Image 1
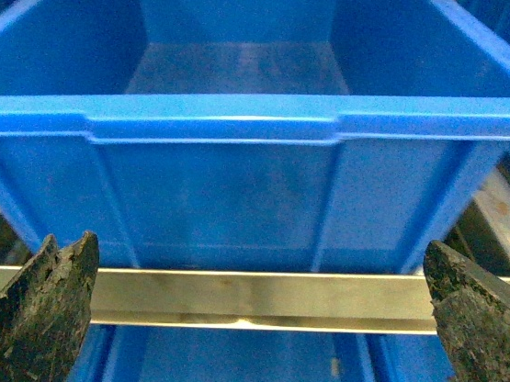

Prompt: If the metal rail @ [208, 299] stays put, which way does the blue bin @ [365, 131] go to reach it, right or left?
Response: left

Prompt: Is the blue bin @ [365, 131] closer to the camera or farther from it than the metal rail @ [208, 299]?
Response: closer

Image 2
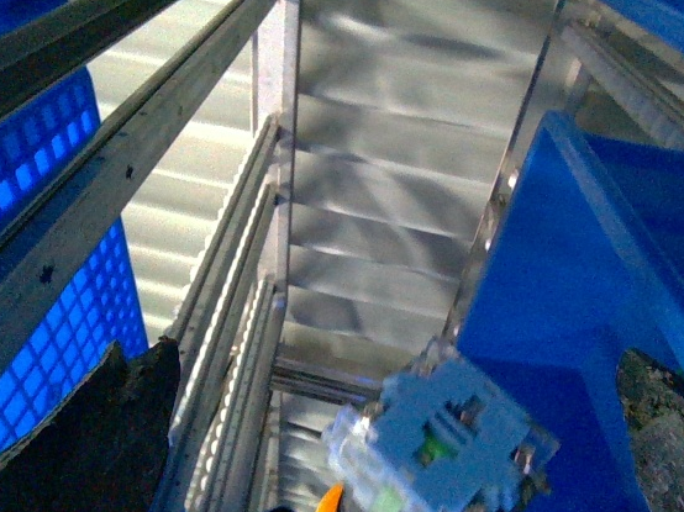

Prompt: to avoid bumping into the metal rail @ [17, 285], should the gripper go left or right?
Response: right

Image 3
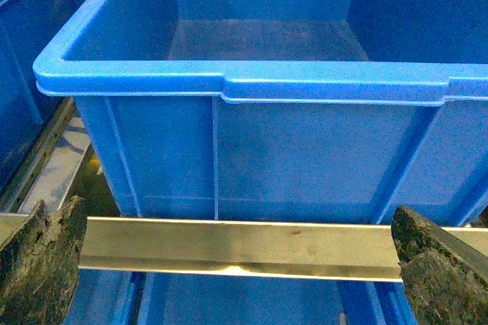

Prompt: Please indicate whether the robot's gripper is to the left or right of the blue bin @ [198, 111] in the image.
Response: right

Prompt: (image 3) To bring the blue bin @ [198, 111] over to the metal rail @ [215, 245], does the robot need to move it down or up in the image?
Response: down

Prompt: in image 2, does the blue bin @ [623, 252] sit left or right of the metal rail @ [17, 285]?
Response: right

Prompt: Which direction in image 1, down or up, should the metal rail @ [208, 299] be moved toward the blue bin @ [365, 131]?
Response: up

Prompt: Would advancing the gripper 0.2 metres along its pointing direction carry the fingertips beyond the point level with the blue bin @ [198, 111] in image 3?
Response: Yes.

